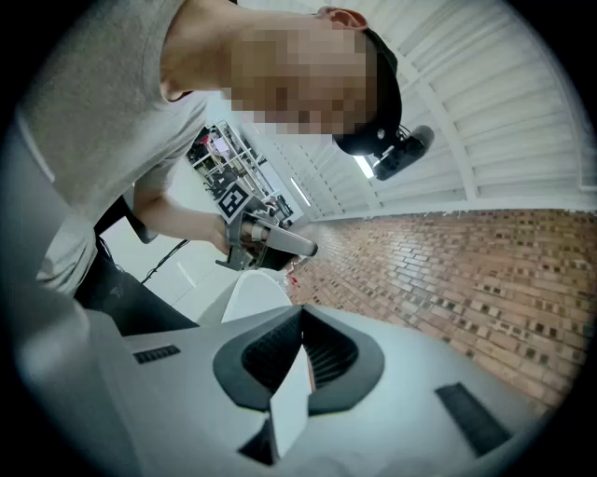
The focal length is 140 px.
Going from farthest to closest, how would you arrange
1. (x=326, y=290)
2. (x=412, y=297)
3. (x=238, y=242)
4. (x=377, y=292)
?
1. (x=326, y=290)
2. (x=377, y=292)
3. (x=412, y=297)
4. (x=238, y=242)

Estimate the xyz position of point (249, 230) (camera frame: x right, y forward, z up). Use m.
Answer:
(-0.084, 0.227, 0.010)

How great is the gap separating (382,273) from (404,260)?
214mm

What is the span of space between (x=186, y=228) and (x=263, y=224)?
17.2 centimetres

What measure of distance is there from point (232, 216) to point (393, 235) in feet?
5.49

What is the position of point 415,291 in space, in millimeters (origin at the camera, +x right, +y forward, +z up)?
(742, 720, -349)

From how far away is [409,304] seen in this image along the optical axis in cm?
68.3

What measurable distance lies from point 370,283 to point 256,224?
1141mm

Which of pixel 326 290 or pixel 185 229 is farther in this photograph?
pixel 326 290

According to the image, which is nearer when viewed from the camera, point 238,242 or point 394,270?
point 238,242

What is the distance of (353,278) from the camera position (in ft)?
4.17

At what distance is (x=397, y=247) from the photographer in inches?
47.53

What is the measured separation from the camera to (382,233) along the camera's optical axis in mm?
1611

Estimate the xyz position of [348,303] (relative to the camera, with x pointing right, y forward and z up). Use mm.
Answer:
(390, 1034, -532)

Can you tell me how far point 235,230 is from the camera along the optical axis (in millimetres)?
214

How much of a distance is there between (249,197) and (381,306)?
1.01 metres

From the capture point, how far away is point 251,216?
0.23m

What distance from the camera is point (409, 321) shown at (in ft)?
1.93

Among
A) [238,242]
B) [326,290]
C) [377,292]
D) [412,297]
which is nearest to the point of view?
[238,242]

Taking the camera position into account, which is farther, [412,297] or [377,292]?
[377,292]

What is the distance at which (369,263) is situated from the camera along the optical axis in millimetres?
1301

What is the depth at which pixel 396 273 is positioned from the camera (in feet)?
3.14

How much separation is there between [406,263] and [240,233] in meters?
1.24
